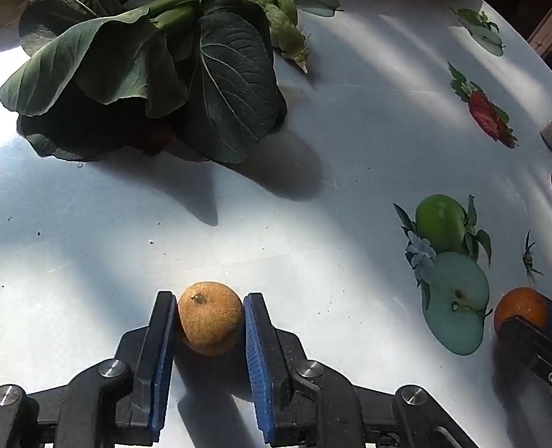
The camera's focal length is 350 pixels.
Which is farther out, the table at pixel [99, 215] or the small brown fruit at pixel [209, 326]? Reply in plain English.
In this photo, of the table at pixel [99, 215] and the small brown fruit at pixel [209, 326], the more distant one is the table.
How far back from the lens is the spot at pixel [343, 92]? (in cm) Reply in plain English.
The distance between the lens and the spot at pixel [343, 92] is 20.6 cm.
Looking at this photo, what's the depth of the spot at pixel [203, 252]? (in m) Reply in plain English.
Seen from the camera, the spot at pixel [203, 252] lies at a depth of 0.139 m.
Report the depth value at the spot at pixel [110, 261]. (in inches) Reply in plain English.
Measured from the camera, the spot at pixel [110, 261] is 5.0 in away.
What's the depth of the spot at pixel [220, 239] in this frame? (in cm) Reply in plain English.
From the lens, the spot at pixel [220, 239] is about 14.3 cm away.
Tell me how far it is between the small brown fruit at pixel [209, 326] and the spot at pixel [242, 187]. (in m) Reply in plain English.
The Euclidean distance from the small brown fruit at pixel [209, 326] to the spot at pixel [242, 187] measures 0.071 m.
